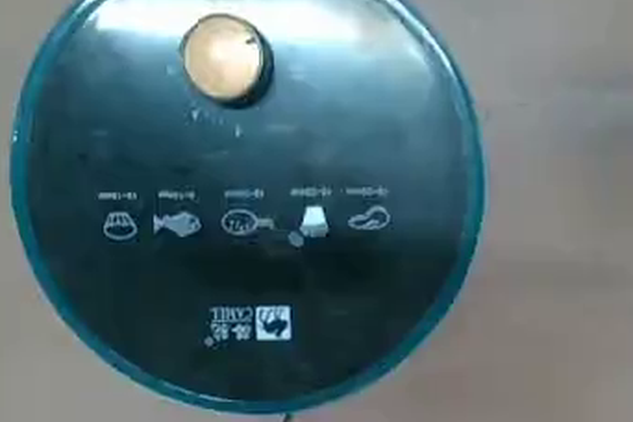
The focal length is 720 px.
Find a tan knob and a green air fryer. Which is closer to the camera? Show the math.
Tan knob: pixel (224, 60), depth: about 28.2 cm
Green air fryer: pixel (248, 171), depth: about 31.1 cm
Depths: 28.2 < 31.1
Closer: tan knob
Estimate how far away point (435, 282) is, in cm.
32.5
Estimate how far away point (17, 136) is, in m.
0.311
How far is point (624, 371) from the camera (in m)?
0.611
